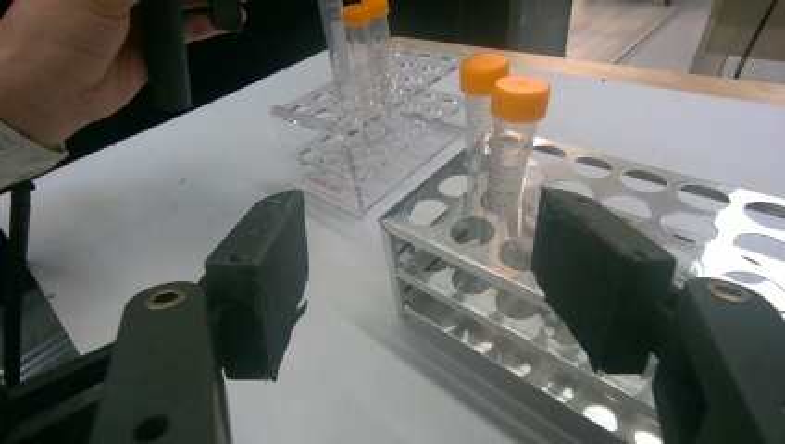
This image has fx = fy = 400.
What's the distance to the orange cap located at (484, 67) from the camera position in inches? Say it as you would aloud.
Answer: Seven inches.
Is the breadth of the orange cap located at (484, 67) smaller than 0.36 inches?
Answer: No.
